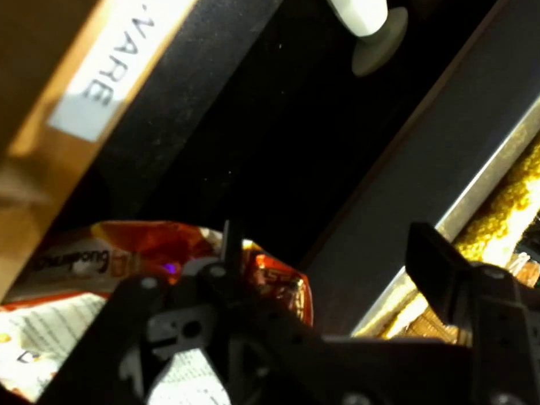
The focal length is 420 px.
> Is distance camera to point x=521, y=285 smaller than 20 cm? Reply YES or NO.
YES
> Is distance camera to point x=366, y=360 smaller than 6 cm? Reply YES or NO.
NO
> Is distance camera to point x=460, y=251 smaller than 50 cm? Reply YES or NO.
YES
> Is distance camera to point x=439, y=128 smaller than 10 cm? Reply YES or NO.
NO
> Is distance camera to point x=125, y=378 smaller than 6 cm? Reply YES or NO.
NO
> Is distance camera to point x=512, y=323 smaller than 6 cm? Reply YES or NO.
NO
